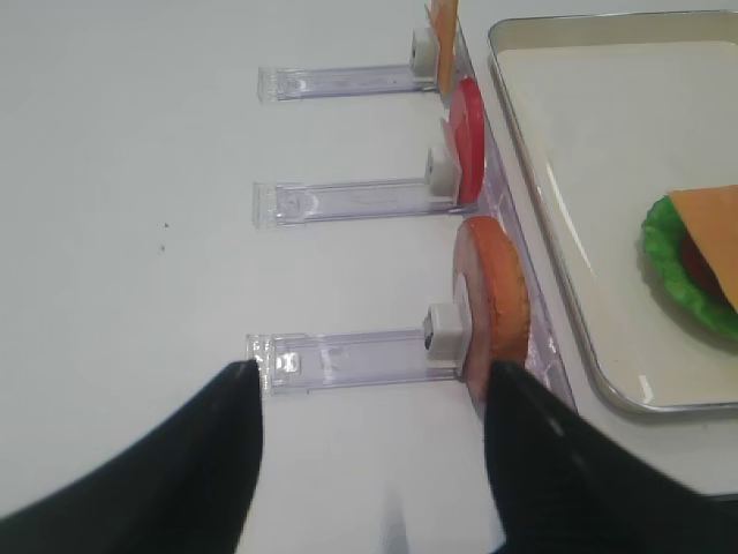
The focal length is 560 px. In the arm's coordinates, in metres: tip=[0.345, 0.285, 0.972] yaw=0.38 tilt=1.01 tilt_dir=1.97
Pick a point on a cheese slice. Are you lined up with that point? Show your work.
Cheese slice: pixel (708, 210)
Spot straight below the gripper: (387, 549)
Error right in the picture ≈ 0.200 m
Error up in the picture ≈ 0.173 m
Picture right, in the arm's axes = (cos(yaw), sin(yaw)) = (cos(0.38), sin(0.38)) = (0.929, 0.371)
Picture up, in the arm's axes = (-sin(yaw), cos(yaw)) = (-0.371, 0.929)
Move = error right × picture right + error up × picture up = 0.200 × (0.929, 0.371) + 0.173 × (-0.371, 0.929) = (0.122, 0.235) m
Target = tip + move = (0.345, 0.285) + (0.122, 0.235) = (0.467, 0.520) m
Distance to move = √(0.122² + 0.235²) = 0.265 m
Lined up (within 0.02 m)? 0.265 ≥ 0.02, so no
